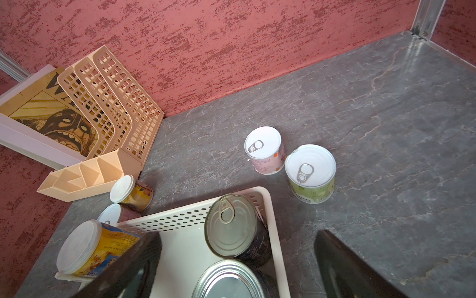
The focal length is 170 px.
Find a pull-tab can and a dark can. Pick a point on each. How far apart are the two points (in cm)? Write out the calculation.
Pull-tab can: pixel (263, 144), depth ≈ 33.3 cm
Dark can: pixel (237, 235), depth ≈ 20.4 cm
Offset in the image plane ≈ 11.8 cm
Depth offset = 33.3 − 20.4 = 12.9 cm
Distance = √(offset in the image plane² + depth offset²) = √(11.8² + 12.9²) = 17.5 cm
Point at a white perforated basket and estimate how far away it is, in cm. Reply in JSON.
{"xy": [187, 257], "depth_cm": 32.0}
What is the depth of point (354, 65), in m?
0.441
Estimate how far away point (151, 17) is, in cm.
46.5
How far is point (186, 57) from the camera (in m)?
0.541
